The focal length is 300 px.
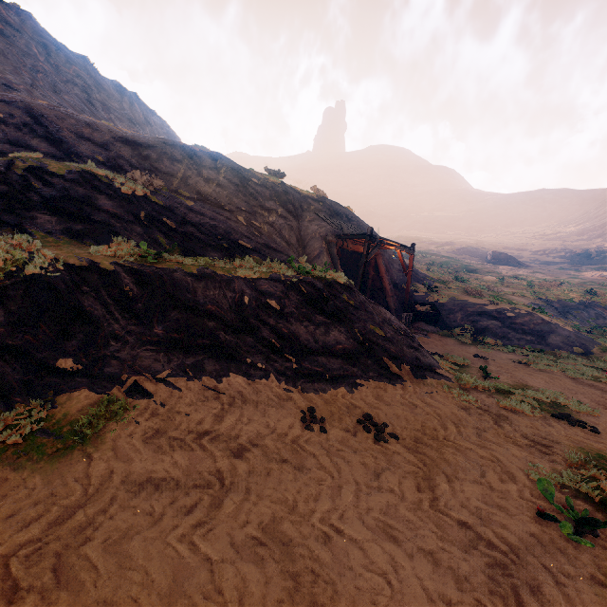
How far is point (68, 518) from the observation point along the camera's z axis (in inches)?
114

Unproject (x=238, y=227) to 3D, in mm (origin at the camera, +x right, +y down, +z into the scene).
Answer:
(-2542, -2987, 11875)

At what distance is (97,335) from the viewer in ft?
16.9

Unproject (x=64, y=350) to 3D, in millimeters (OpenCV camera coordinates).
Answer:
(-3776, 743, 4805)

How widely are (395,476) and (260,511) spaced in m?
1.94

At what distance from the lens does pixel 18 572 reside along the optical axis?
7.73 feet

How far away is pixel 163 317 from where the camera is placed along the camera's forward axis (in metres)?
6.00

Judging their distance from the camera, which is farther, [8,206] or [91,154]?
[91,154]

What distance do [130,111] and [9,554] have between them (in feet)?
145

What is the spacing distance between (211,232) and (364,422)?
7.98 meters

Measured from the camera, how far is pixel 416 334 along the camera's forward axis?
1566cm

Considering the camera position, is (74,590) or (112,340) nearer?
(74,590)

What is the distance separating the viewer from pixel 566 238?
73812 millimetres

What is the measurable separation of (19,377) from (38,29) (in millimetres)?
38497

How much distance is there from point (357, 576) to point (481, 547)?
1.44 metres

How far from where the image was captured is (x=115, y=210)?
28.0 feet

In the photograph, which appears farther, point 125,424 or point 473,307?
point 473,307

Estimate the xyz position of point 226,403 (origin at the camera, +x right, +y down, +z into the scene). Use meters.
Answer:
(-1.27, 1.64, 4.97)

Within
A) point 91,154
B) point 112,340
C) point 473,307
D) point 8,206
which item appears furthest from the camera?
point 473,307

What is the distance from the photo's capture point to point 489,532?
3.33m

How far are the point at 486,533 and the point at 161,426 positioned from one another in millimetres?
4161

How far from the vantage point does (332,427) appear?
518 centimetres

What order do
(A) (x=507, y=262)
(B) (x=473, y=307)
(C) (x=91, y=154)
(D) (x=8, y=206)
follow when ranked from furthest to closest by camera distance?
(A) (x=507, y=262) > (B) (x=473, y=307) > (C) (x=91, y=154) > (D) (x=8, y=206)
